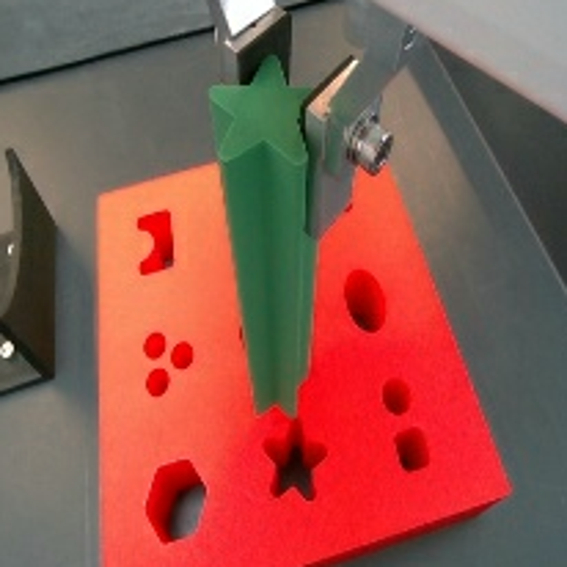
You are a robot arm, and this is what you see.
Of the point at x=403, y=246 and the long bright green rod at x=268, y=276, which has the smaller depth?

The long bright green rod at x=268, y=276

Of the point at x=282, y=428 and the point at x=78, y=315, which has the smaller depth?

The point at x=282, y=428

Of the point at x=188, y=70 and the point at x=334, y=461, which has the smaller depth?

The point at x=334, y=461

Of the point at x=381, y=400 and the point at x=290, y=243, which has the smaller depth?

The point at x=290, y=243

